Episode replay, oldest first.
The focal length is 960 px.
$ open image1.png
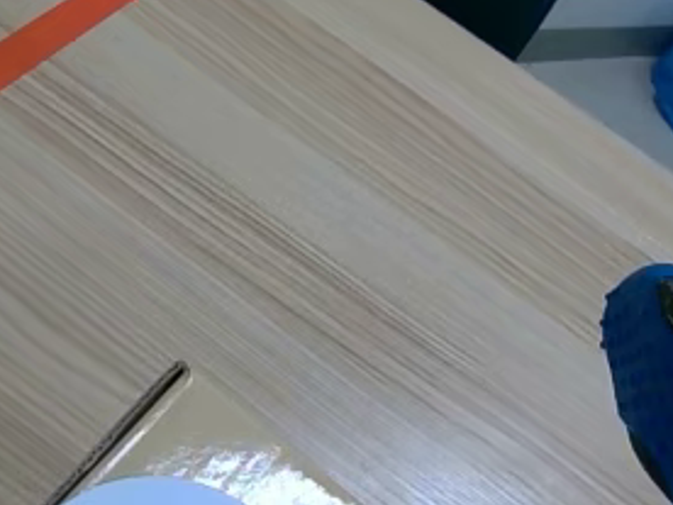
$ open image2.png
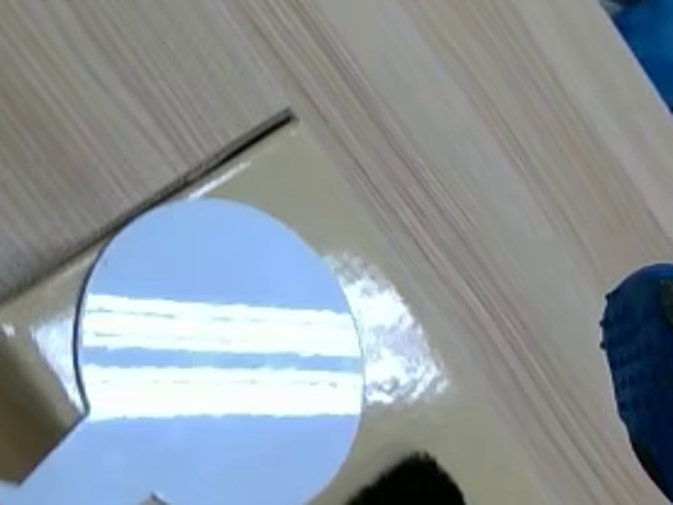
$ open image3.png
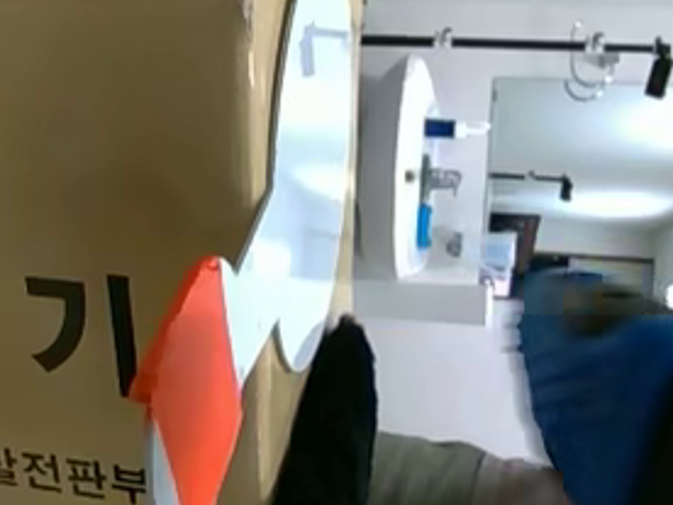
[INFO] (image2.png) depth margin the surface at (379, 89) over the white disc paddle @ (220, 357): 20.7 cm
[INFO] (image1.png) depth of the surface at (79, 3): 44.2 cm
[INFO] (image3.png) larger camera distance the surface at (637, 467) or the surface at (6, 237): the surface at (6, 237)
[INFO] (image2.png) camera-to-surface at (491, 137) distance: 44.3 cm
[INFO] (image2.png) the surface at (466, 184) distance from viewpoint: 42.4 cm
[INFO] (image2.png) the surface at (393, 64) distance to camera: 41.8 cm
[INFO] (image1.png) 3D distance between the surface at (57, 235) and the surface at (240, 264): 7.3 cm
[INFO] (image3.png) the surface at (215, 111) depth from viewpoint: 11.4 cm
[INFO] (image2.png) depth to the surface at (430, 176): 41.1 cm
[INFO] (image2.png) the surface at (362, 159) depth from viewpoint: 38.9 cm
